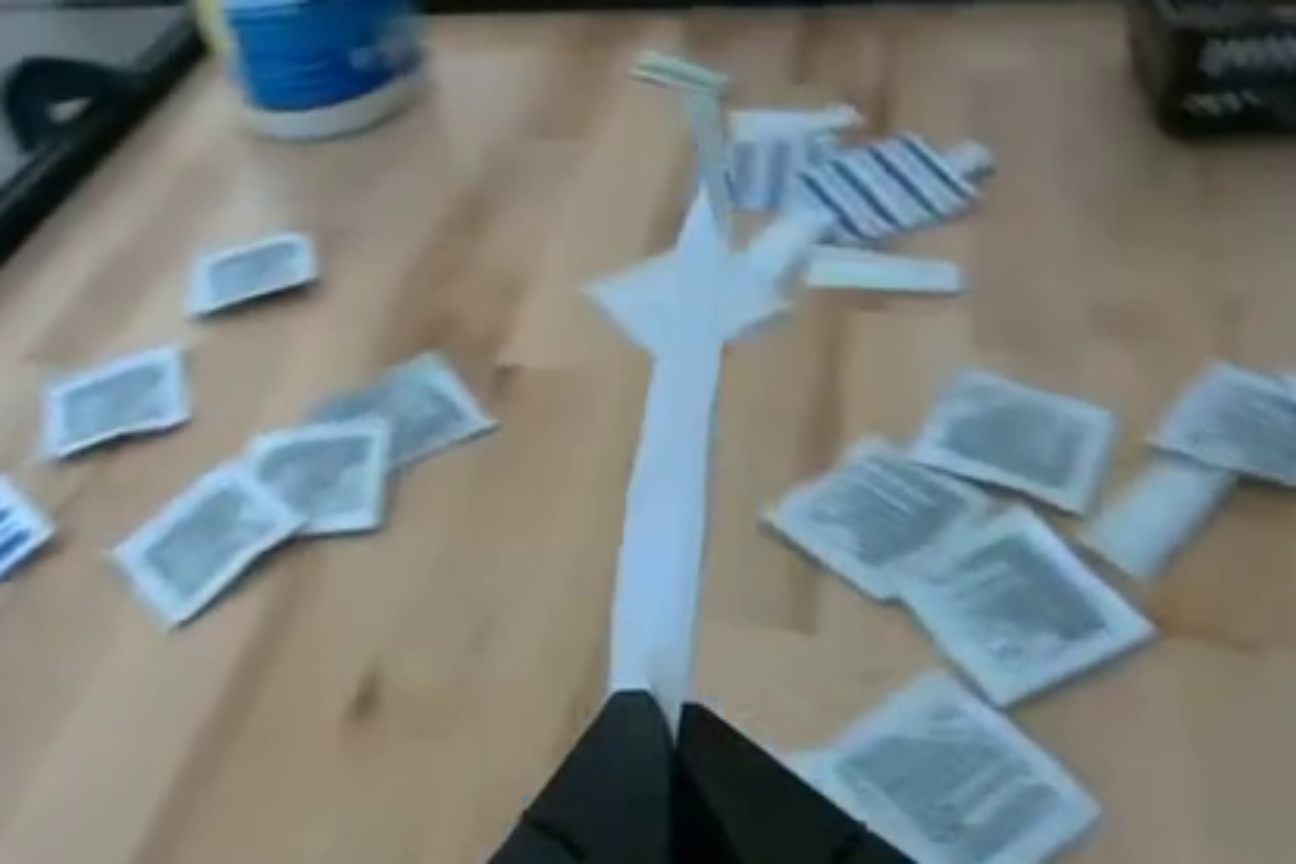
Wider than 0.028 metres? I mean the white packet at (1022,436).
yes
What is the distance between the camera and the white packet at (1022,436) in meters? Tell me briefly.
Maybe 0.331 metres.
